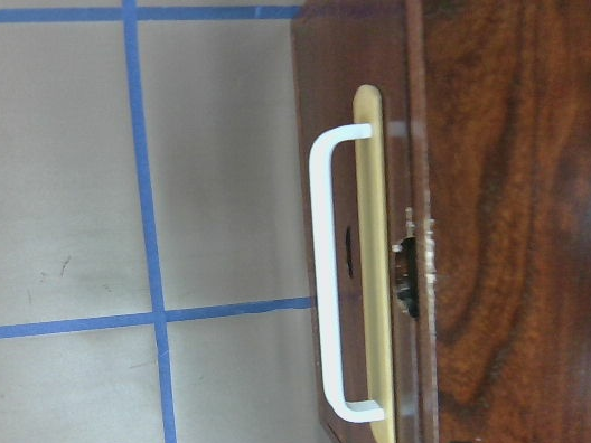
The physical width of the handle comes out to 0.04 m.
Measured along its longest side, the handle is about 0.16 m.
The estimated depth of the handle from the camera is 0.30 m.
